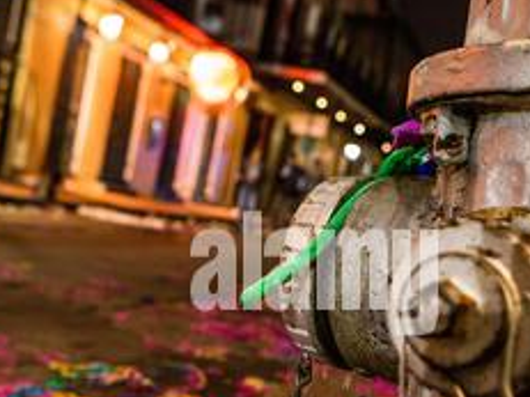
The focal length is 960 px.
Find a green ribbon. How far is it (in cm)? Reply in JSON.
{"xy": [333, 226], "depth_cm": 55.9}
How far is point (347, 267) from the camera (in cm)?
55.2
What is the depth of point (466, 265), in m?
0.428
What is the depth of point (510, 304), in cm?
42.6
